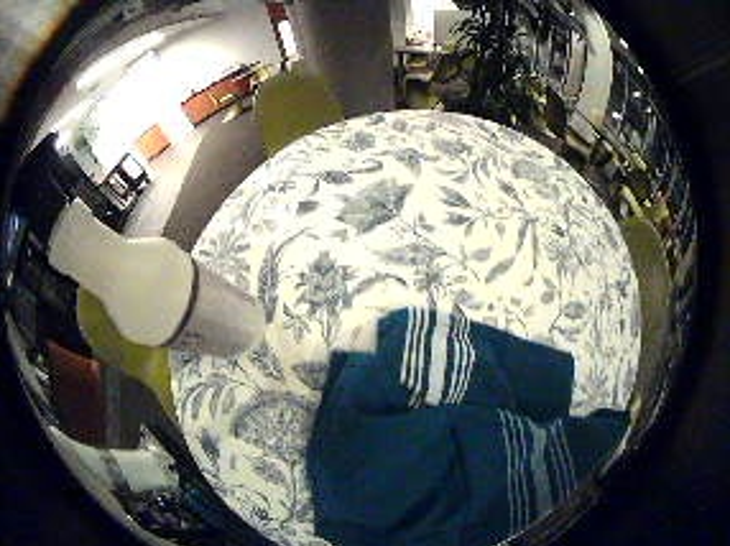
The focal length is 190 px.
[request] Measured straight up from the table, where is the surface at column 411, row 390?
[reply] About 1.3 inches.
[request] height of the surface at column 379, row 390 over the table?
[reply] About 1.5 inches.
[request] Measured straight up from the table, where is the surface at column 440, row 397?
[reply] About 0.9 inches.
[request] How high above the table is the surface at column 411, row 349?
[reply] About 1.1 inches.
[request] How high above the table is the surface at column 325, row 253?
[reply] About 0.0 inches.
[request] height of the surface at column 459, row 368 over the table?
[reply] About 0.9 inches.
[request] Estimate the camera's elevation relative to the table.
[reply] About 8.0 inches.
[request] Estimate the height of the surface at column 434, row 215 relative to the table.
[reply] About 0.0 inches.
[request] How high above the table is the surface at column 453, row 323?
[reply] About 0.7 inches.
